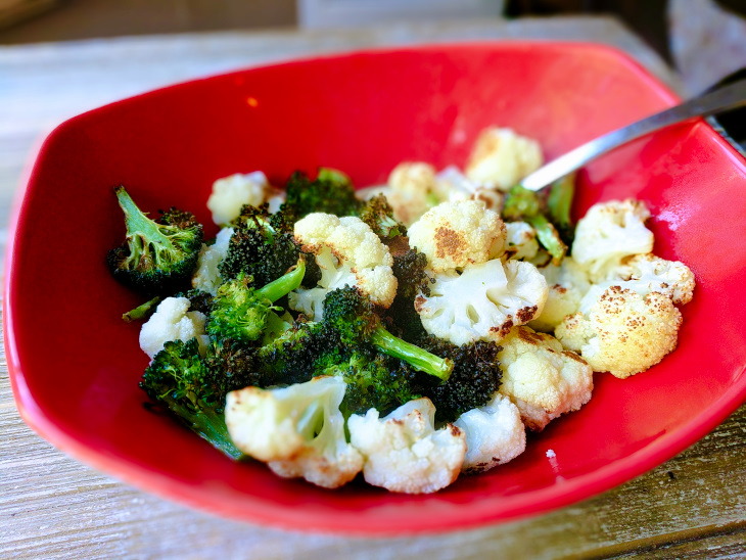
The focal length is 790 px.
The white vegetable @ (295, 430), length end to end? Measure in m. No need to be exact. I'd say 0.05 m.
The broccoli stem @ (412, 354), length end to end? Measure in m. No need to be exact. I'd say 0.03 m.
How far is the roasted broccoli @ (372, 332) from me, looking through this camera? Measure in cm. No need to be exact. Roughly 27 cm from the viewpoint.
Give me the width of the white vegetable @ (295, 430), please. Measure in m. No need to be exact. Around 0.03 m, I'd say.
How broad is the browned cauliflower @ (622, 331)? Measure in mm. 44 mm, roughly.
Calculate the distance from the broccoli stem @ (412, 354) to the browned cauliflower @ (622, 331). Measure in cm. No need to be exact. Looks like 7 cm.
